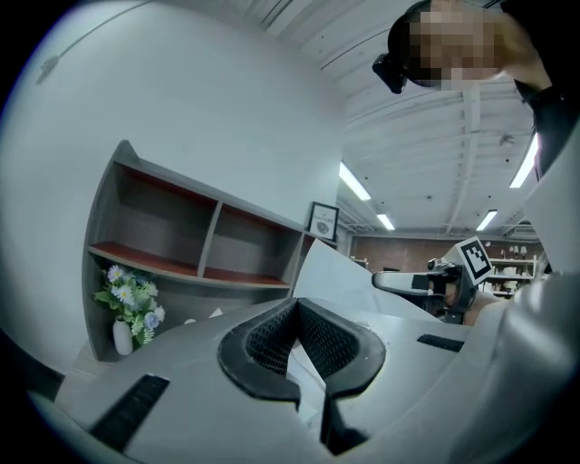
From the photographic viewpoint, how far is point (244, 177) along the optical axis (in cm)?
49.3

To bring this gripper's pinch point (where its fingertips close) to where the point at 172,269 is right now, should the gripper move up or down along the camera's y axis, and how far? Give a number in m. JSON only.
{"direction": "down", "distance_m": 0.044}

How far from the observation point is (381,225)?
4379mm

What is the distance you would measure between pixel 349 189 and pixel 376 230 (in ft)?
8.833

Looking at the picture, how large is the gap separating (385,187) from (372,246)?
115.90 inches

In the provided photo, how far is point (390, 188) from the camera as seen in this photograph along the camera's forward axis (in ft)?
8.308

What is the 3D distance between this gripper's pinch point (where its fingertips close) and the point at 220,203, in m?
0.323

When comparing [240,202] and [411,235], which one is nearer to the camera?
[240,202]

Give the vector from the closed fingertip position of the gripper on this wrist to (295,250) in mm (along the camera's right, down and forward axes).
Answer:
(0, 20, 407)

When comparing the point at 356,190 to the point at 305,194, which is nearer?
the point at 305,194

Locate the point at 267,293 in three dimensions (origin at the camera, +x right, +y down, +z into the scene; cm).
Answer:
(-11.4, 27.3, 56.6)

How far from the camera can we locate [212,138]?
0.403 m

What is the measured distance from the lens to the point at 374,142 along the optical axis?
5.326 ft

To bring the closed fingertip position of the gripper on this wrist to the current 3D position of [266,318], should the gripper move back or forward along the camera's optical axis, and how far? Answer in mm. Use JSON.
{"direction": "back", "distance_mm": 38}

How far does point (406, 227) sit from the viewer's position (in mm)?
4065

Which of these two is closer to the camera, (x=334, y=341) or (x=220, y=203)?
(x=334, y=341)

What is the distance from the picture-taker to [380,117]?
3.974 feet

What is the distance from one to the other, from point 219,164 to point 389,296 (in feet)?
1.926

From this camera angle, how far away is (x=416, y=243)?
3722mm

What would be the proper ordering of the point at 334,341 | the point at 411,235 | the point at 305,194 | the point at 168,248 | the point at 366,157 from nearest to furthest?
the point at 334,341
the point at 168,248
the point at 305,194
the point at 366,157
the point at 411,235

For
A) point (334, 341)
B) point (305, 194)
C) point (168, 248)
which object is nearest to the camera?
point (334, 341)

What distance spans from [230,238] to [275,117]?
24.55 inches

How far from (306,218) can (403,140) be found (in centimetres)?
199.7

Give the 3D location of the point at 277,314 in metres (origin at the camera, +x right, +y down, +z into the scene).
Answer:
(-0.010, 0.054, 0.081)

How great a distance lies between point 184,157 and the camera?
0.351 meters

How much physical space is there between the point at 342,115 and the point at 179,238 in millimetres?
1512

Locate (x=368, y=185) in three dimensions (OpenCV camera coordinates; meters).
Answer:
(1.619, -0.999, 2.679)
